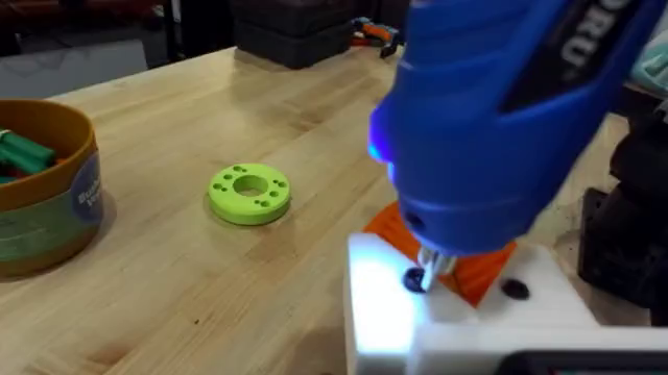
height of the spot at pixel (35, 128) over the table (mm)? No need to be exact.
It's 75 mm up.

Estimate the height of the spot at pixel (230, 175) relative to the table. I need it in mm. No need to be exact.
It's 19 mm up.

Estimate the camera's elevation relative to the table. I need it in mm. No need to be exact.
It's 282 mm up.

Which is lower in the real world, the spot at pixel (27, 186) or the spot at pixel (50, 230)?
It's the spot at pixel (50, 230).

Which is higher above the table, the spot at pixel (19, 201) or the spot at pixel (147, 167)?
The spot at pixel (19, 201) is higher.

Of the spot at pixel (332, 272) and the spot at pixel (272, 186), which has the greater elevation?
It's the spot at pixel (272, 186).

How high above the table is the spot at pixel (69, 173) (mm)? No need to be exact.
It's 91 mm up.

